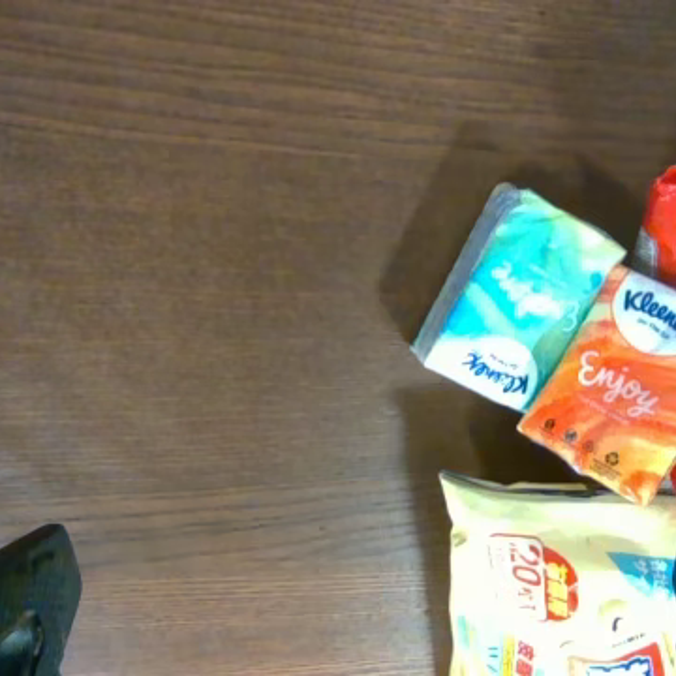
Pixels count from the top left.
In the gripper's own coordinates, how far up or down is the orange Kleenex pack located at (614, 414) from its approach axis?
Down: 1.9 inches
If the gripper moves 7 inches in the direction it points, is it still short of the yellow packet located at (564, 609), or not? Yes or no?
No
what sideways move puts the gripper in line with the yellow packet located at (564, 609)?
Right: 2.8 inches
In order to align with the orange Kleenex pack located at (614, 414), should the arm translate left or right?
Right
